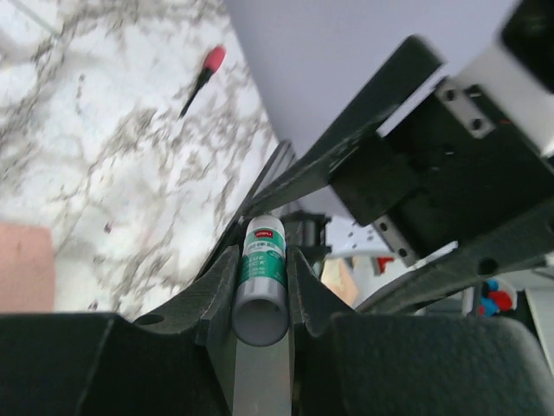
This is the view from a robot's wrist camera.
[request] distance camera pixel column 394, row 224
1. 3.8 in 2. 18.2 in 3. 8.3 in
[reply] 3
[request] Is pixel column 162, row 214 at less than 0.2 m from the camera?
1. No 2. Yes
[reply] 1
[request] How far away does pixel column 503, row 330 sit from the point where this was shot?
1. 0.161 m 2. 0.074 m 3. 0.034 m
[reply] 3
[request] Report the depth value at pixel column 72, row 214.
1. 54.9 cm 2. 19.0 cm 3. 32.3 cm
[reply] 3
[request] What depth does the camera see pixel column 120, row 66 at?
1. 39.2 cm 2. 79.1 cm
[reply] 1
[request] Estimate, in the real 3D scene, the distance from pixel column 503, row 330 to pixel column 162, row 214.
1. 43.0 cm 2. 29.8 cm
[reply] 1
